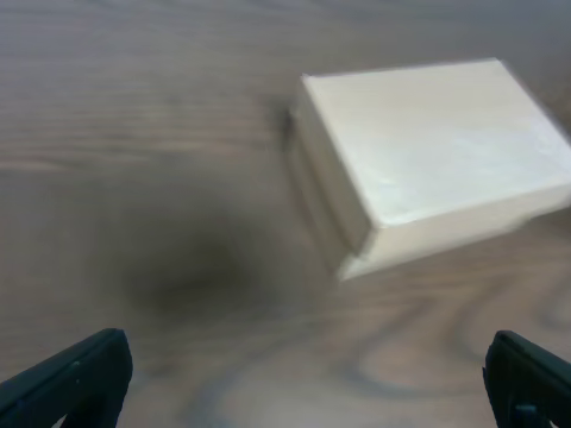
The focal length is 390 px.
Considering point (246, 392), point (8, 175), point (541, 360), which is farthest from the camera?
point (8, 175)

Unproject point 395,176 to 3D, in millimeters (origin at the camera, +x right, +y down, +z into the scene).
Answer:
(72, -25, 250)

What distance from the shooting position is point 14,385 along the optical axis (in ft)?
0.220

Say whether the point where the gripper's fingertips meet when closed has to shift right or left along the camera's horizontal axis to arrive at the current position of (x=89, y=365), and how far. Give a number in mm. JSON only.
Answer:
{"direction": "left", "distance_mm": 44}

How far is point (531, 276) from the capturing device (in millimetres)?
351

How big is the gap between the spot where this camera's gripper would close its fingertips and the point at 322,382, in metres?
0.210

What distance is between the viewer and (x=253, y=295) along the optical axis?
0.308 m

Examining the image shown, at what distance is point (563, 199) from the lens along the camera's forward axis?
0.299 metres

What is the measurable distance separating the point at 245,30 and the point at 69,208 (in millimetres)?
285

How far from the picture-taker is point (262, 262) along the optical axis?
0.323 m

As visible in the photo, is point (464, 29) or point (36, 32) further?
point (464, 29)

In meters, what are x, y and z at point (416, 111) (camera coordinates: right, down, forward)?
(0.100, -0.078, 0.287)

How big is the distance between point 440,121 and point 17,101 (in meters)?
0.376

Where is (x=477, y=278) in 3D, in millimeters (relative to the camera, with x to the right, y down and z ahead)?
(175, 59, 341)

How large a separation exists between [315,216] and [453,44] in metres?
0.349

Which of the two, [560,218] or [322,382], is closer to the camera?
[322,382]

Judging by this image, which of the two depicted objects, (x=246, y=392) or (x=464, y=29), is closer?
(x=246, y=392)

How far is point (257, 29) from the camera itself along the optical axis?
1.525 ft

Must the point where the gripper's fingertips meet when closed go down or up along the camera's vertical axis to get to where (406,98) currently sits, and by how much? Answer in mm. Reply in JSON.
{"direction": "up", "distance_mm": 123}

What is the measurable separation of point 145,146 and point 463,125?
10.79 inches

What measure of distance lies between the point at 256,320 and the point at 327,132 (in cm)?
15.1

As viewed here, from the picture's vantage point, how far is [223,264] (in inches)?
12.49

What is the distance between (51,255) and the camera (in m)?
0.303

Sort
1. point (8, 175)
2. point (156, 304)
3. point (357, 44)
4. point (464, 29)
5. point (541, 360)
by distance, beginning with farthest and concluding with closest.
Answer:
point (464, 29)
point (357, 44)
point (8, 175)
point (156, 304)
point (541, 360)

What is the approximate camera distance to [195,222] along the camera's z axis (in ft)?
1.088

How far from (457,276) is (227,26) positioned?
37.6 centimetres

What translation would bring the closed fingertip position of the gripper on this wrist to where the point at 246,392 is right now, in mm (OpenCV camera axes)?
(-31, 93, 179)
